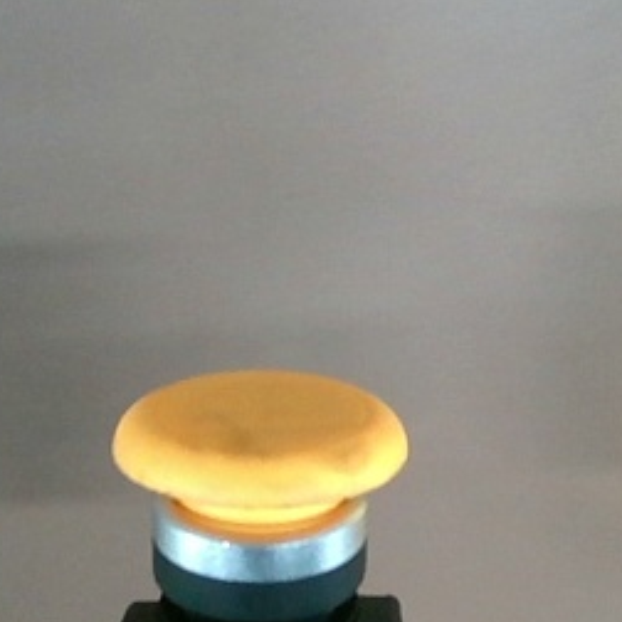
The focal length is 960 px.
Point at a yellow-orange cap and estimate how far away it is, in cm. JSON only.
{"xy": [250, 445], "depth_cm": 12.1}
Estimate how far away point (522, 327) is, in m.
0.28
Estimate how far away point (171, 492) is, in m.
0.12
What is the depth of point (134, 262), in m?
0.27
